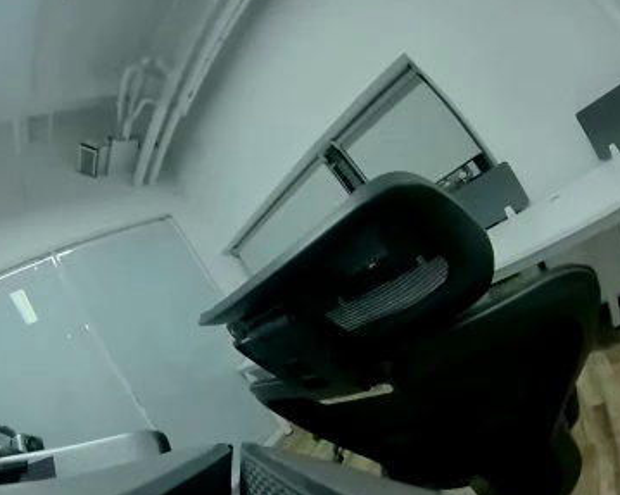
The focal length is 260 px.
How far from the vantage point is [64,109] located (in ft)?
5.74

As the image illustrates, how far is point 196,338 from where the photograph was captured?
185.9 cm

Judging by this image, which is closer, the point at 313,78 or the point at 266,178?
the point at 313,78

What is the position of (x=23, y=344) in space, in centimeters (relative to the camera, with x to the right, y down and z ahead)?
(-186.0, 52.3, 97.5)

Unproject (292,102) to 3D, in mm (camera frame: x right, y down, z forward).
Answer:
(-80, -991, 1774)

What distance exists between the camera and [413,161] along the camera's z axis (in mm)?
1688

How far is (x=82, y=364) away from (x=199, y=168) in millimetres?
1989

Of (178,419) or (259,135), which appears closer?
(178,419)

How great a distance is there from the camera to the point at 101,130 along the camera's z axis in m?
2.19

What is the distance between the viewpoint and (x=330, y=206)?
2.00 m

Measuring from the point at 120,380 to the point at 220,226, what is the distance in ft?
5.36

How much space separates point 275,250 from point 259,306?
2.15 m

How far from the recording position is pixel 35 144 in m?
1.72

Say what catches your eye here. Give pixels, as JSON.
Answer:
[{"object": "table", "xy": [586, 209]}, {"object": "chair", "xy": [417, 332]}]

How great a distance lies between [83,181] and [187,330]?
1744 mm

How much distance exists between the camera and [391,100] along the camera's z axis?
1648mm

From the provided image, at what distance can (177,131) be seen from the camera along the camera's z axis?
2.39 meters

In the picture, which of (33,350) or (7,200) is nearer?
(33,350)
